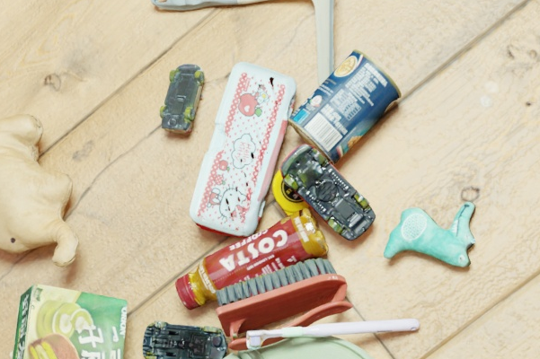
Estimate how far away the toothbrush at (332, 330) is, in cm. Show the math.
Opposite edges: (246, 340), (419, 321)
Physical span across the line of sight: about 18.5 cm
Span in pixels = sqrt((419 - 246)^2 + (340 - 321)^2) = 174 px
Focal length: about 820 px
Distance from the camera = focal length * physical span / span in pixels = 820 * 18.5 / 174 = 87.2 cm
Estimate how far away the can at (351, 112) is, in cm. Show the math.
Opposite edges: (381, 69), (310, 142)
Physical span across the line of sight: about 11.5 cm
Span in pixels = sqrt((381 - 310)^2 + (142 - 69)^2) = 102 px
Distance from the camera = focal length * physical span / span in pixels = 820 * 11.5 / 102 = 92.5 cm
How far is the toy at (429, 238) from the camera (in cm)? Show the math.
Opposite edges: (387, 241), (475, 241)
Physical span across the line of sight: about 9.5 cm
Span in pixels = 475 - 387 = 88 px
Distance from the camera = focal length * physical span / span in pixels = 820 * 9.5 / 88 = 88.5 cm
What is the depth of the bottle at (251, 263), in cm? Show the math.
Opposite edges: (177, 293), (321, 229)
Physical span across the line of sight: about 17.8 cm
Span in pixels = sqrt((321 - 177)^2 + (293 - 229)^2) = 158 px
Distance from the camera = focal length * physical span / span in pixels = 820 * 17.8 / 158 = 92.4 cm
